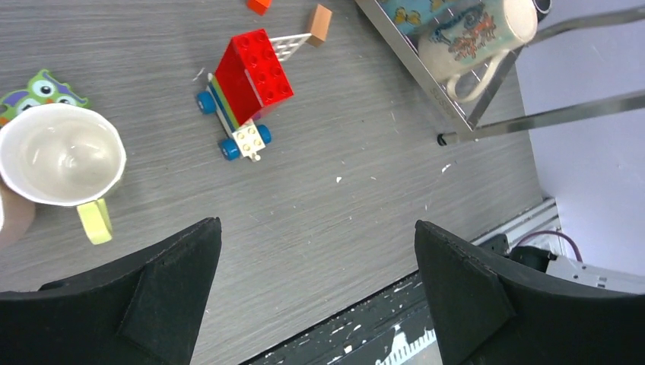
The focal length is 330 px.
Range to the pale yellow mug located at (65, 156) (centimeters)?
=> 27.9
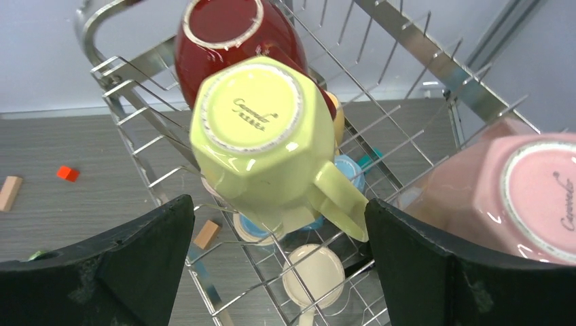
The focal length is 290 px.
Range to the dark red cup located at (231, 33) (centimeters)?
=> 19.1
